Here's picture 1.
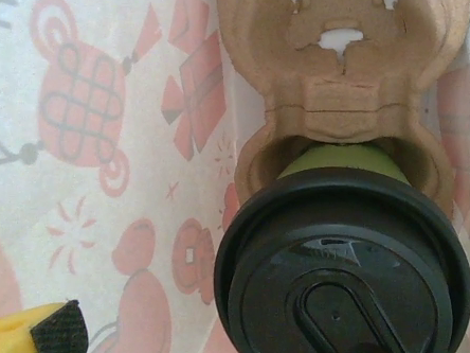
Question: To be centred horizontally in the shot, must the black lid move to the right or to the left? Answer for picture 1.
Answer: Left.

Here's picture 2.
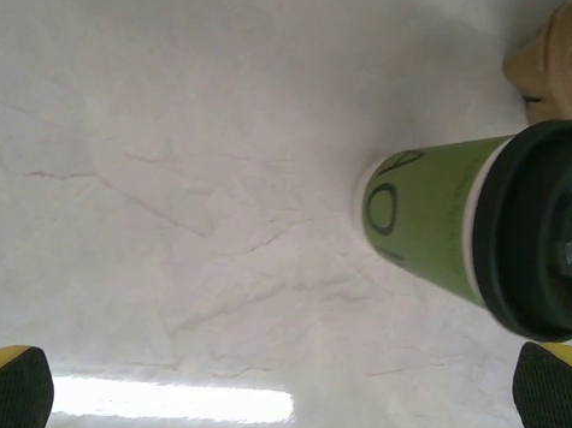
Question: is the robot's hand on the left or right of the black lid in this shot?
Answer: Left.

